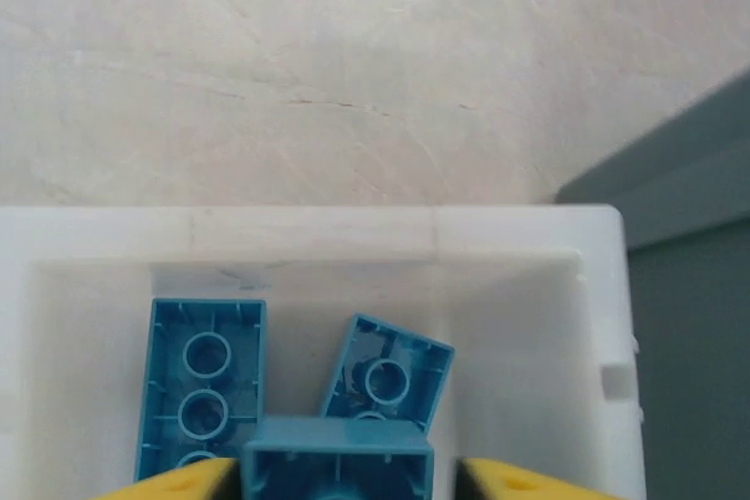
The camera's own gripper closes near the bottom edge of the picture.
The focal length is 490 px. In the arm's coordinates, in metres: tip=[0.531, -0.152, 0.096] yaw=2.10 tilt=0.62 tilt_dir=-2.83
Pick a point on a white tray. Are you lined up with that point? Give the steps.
White tray: pixel (290, 230)
Spot straight below the gripper: (349, 484)
Gap right in the image ~ -0.012 m
Gap up in the image ~ 0.047 m
Image right, in the arm's axes = (cos(yaw), sin(yaw)) = (cos(2.10), sin(2.10)) = (-0.505, 0.863)
Image up, in the arm's axes = (-sin(yaw), cos(yaw)) = (-0.863, -0.505)
Move = gap right * image right + gap up * image up = -0.012 * (-0.505, 0.863) + 0.047 * (-0.863, -0.505) = (-0.035, -0.034) m
Goal = tip + move = (0.531, -0.152) + (-0.035, -0.034) = (0.496, -0.186) m
Length of the move = sqrt((-0.035)**2 + (-0.034)**2) = 0.049 m
Lined up (within 0.02 m)? 0.049 >= 0.02, so no
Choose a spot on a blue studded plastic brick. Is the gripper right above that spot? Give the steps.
Blue studded plastic brick: pixel (337, 491)
Spot straight below the gripper: (349, 484)
Gap right in the image ~ -0.004 m
Gap up in the image ~ 0.001 m
Image right, in the arm's axes = (cos(yaw), sin(yaw)) = (cos(2.10), sin(2.10)) = (-0.505, 0.863)
Image up, in the arm's axes = (-sin(yaw), cos(yaw)) = (-0.863, -0.505)
Move = gap right * image right + gap up * image up = -0.004 * (-0.505, 0.863) + 0.001 * (-0.863, -0.505) = (0.001, -0.004) m
Goal = tip + move = (0.531, -0.152) + (0.001, -0.004) = (0.532, -0.156) m
Length of the move = sqrt(0.001**2 + (-0.004)**2) = 0.004 m
Lined up (within 0.02 m)? 0.004 < 0.02, so yes
